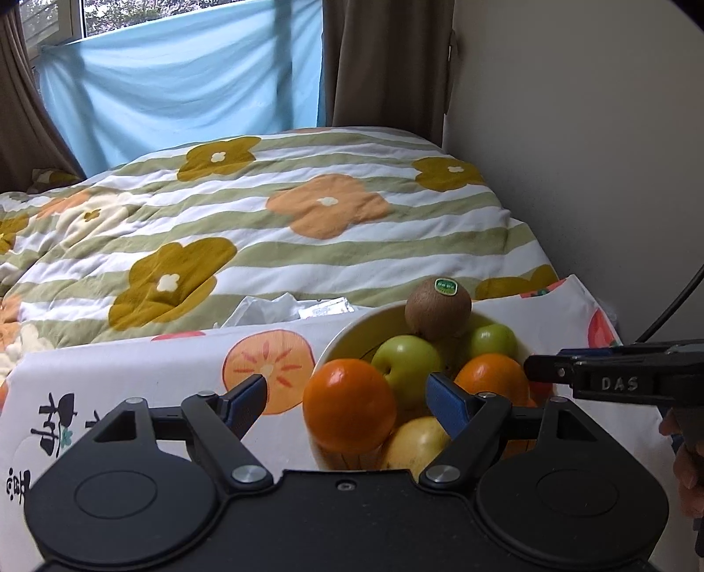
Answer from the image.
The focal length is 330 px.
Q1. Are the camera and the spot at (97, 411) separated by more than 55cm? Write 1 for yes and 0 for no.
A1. 0

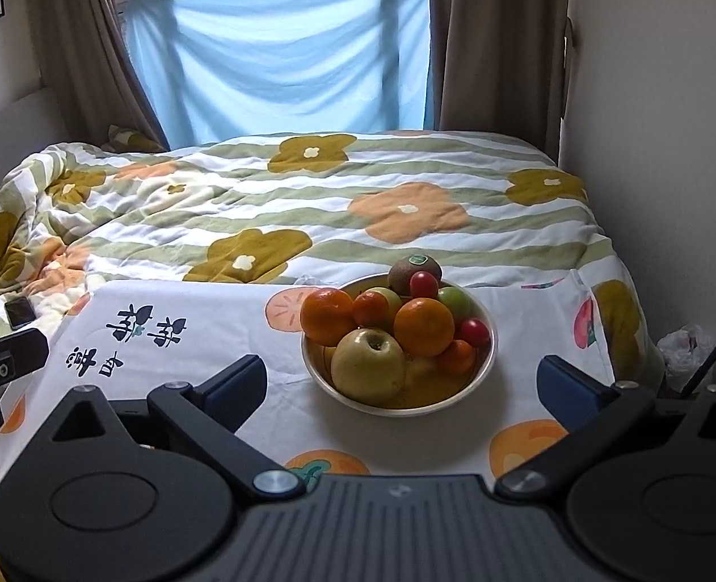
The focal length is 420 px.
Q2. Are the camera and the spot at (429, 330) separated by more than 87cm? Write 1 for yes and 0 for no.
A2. 0

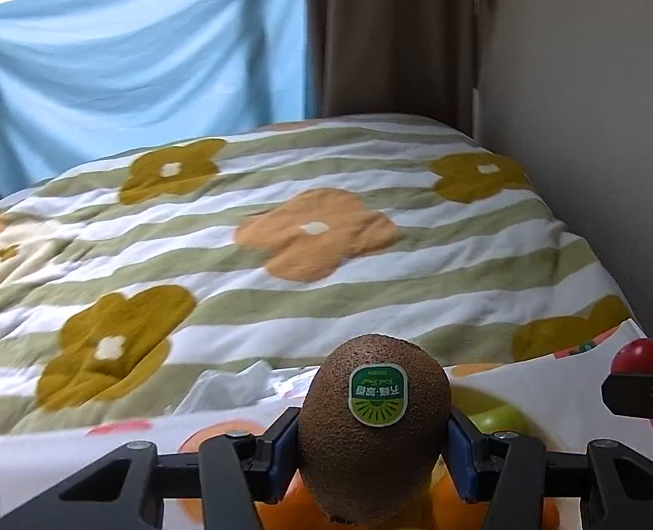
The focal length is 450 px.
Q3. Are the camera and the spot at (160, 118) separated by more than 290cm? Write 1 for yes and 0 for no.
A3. 0

